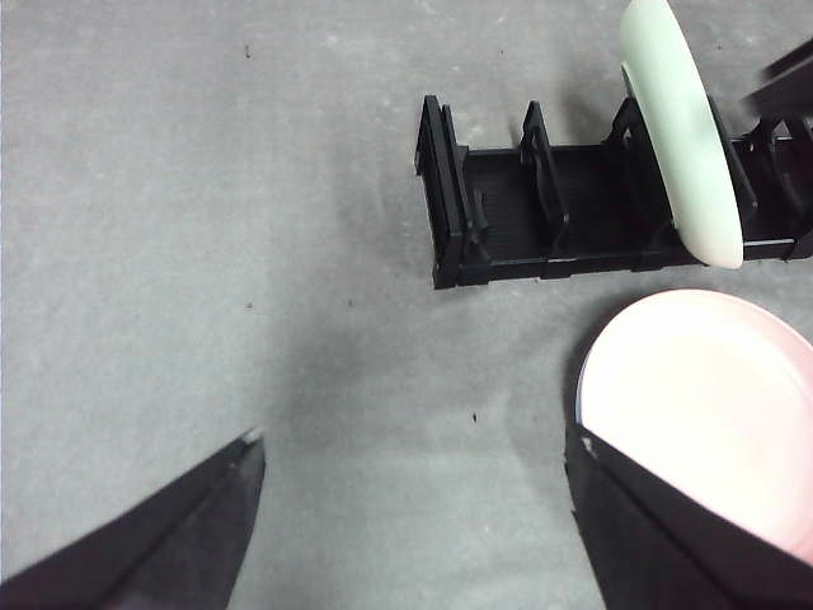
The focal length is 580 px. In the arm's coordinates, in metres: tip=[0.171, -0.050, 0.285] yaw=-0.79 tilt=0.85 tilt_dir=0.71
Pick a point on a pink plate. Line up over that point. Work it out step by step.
Pink plate: at (695, 384)
Where the gripper would land: (382, 553)
Gap right in the image ≈ 0.225 m
Gap up in the image ≈ 0.115 m
Image right, in the arm's axes = (cos(yaw), sin(yaw)) = (cos(-0.79), sin(-0.79)) = (0.704, -0.710)
Image up, in the arm's axes = (-sin(yaw), cos(yaw)) = (0.710, 0.704)
Move = gap right × image right + gap up × image up = 0.225 × (0.704, -0.710) + 0.115 × (0.710, 0.704) = (0.240, -0.079) m
Goal = tip + move = (0.171, -0.050) + (0.240, -0.079) = (0.411, -0.129) m
Length of the move = √(0.240² + (-0.079)²) = 0.253 m
Lined up to begin with (within 0.02 m)? 0.253 ≥ 0.02, so no
